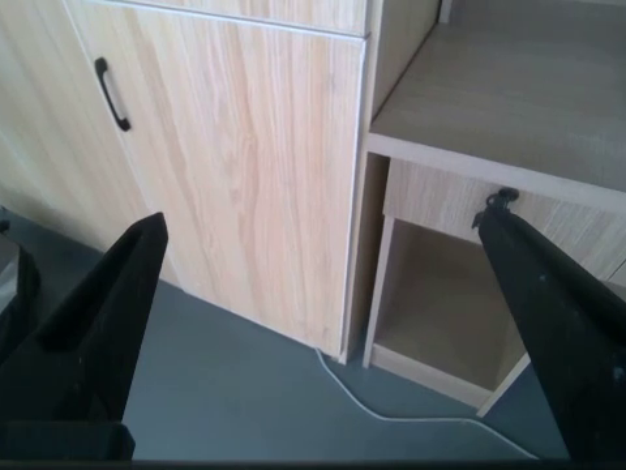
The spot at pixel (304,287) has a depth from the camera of 83.6 cm.
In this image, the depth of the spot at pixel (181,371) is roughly 101.7 cm.
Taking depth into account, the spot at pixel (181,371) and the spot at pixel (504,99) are 88.1 cm apart.
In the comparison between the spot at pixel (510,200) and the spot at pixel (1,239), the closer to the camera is the spot at pixel (510,200).
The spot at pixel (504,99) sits 57.0 cm from the camera.
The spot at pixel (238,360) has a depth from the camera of 103.8 cm.
